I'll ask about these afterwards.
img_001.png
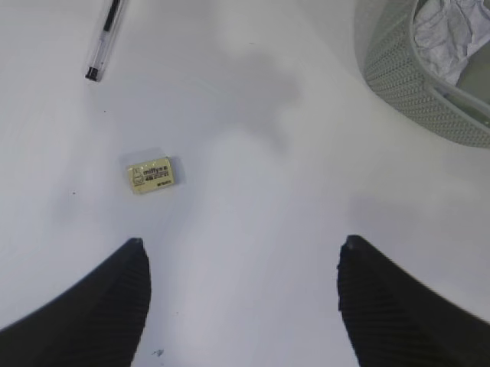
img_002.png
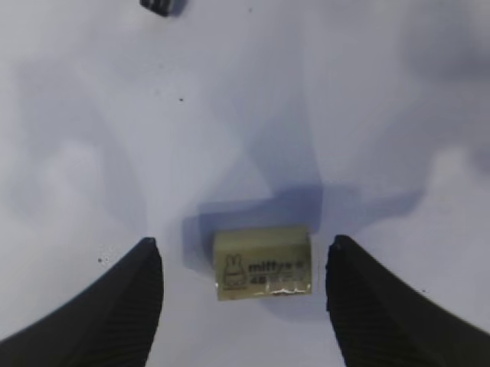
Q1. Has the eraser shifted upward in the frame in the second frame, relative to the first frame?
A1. no

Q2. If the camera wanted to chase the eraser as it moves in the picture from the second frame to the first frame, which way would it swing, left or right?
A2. left

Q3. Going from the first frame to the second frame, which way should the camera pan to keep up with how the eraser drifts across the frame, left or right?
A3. right

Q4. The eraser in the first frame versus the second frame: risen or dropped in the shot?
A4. risen

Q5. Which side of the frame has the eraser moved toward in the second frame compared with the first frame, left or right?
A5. right

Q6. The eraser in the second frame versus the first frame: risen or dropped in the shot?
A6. dropped

